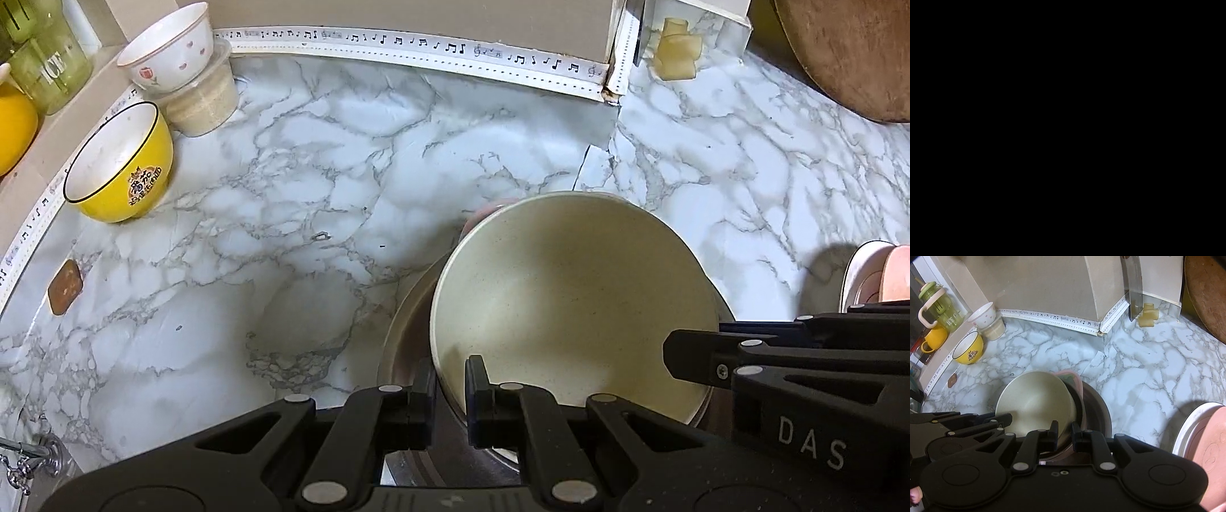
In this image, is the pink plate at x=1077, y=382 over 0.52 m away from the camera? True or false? false
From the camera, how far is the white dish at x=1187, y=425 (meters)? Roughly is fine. 0.17
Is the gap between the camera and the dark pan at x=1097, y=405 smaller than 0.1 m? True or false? false
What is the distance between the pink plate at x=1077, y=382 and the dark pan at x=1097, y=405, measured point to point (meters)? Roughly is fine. 0.04
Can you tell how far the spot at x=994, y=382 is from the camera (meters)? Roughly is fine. 0.37
